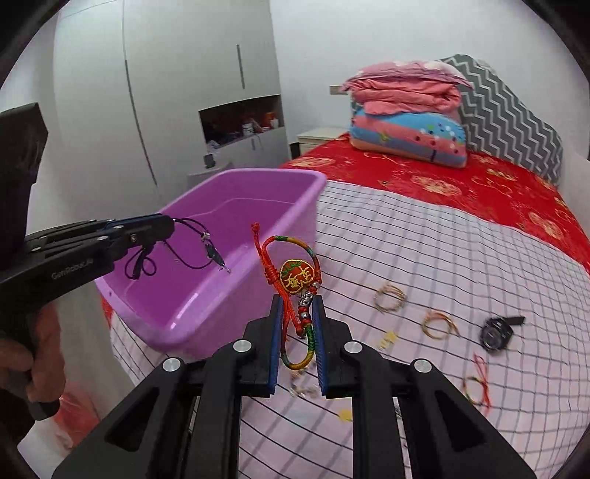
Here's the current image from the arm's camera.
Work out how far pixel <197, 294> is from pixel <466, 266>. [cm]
60.4
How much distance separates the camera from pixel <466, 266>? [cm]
41.9
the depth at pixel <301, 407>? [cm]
26.0
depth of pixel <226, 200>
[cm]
48.0
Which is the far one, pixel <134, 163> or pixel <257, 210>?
pixel <134, 163>
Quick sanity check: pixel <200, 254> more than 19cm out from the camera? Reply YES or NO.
YES.
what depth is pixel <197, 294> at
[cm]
43.7
